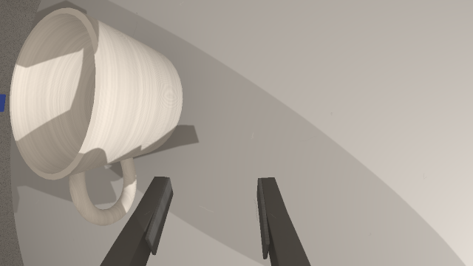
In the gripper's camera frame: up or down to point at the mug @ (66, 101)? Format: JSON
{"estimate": "up"}
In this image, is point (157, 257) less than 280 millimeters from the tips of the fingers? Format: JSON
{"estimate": true}
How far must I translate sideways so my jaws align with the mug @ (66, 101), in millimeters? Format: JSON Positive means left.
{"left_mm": 117}
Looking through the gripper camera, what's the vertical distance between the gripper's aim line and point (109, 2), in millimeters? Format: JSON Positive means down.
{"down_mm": -97}
